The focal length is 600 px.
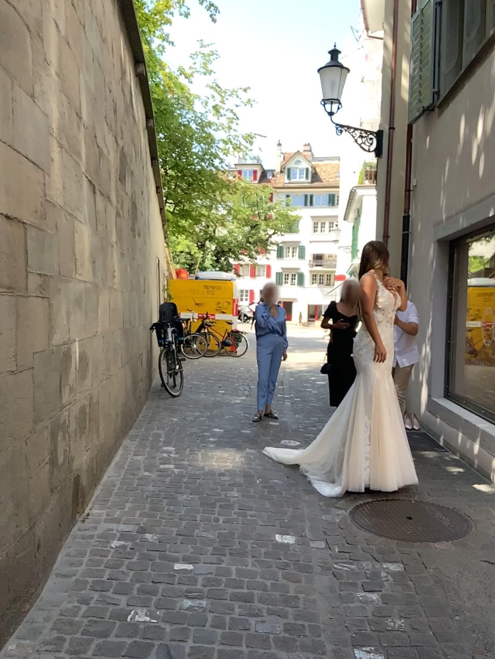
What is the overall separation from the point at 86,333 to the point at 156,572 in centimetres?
156

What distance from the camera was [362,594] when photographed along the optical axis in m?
2.72

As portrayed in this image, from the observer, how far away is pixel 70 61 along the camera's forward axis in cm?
335

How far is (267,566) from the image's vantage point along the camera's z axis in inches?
116

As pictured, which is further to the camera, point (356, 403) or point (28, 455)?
point (356, 403)

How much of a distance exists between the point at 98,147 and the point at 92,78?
1.51 ft

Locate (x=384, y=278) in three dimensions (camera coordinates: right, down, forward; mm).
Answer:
(967, -362, 4207)

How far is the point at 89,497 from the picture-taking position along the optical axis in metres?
3.69

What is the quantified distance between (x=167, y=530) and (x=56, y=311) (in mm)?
1350

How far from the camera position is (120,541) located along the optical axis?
10.2 ft

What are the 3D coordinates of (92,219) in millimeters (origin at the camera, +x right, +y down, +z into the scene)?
(-1030, -730, 3964)

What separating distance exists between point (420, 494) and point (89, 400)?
2329 mm

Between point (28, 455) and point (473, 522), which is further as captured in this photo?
point (473, 522)

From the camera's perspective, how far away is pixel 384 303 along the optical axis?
13.7ft

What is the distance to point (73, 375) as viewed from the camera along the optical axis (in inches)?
132

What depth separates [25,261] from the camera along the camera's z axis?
8.15 ft

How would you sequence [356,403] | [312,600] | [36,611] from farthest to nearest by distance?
[356,403]
[312,600]
[36,611]

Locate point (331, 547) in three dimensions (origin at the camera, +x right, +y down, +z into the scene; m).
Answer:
(0.45, 1.18, 3.24)

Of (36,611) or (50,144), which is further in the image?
(50,144)

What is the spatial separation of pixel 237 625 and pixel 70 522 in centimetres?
123

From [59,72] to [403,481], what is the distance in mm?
3316

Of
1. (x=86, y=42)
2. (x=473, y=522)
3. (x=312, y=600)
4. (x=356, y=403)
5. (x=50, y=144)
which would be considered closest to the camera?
(x=312, y=600)

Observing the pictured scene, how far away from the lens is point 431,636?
2395mm
